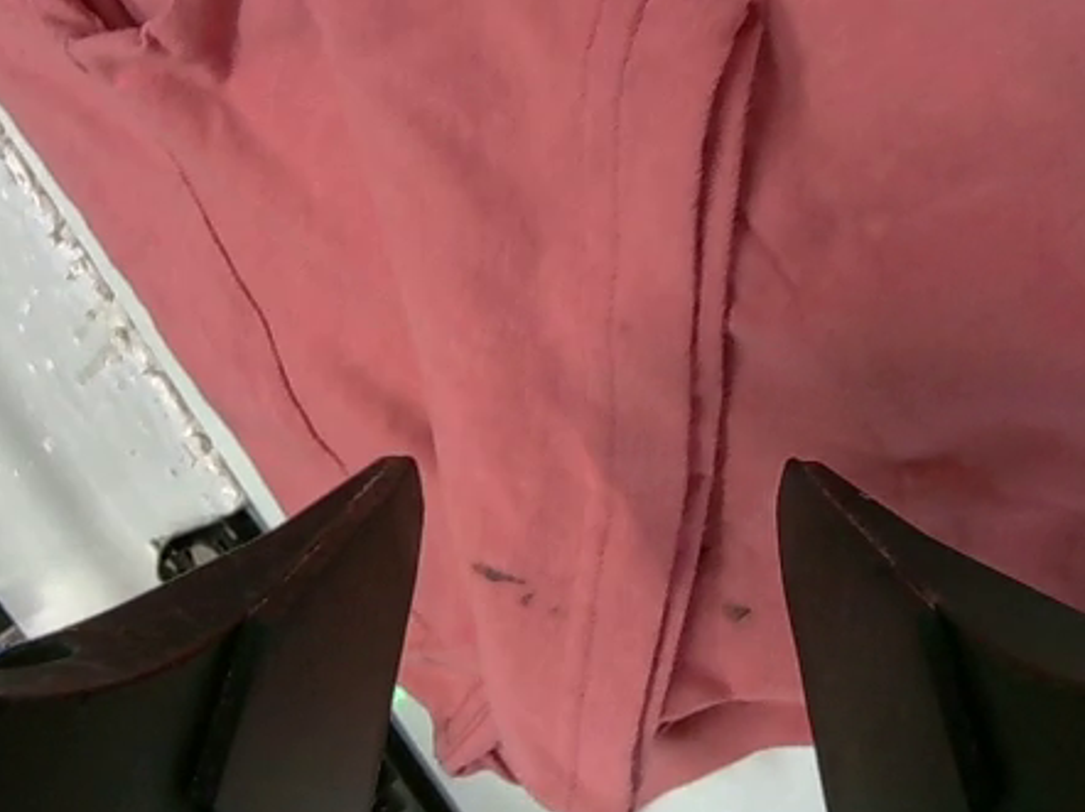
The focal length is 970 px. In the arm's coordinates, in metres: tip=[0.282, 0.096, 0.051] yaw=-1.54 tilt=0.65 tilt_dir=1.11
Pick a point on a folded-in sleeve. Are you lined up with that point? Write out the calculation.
Folded-in sleeve: at (668, 251)
Where the gripper would land if lowered vertically: (710, 370)
Error right in the image ≈ -0.008 m
Error up in the image ≈ 0.022 m
Image right, in the arm's axes = (cos(yaw), sin(yaw)) = (cos(-1.54), sin(-1.54)) = (0.031, -1.000)
Image up, in the arm's axes = (-sin(yaw), cos(yaw)) = (1.000, 0.031)
Move = error right × image right + error up × image up = -0.008 × (0.031, -1.000) + 0.022 × (1.000, 0.031) = (0.022, 0.009) m
Goal = tip + move = (0.282, 0.096) + (0.022, 0.009) = (0.304, 0.105) m
Distance to move = √(0.022² + 0.009²) = 0.024 m
Lined up (within 0.02 m)? 0.024 ≥ 0.02, so no
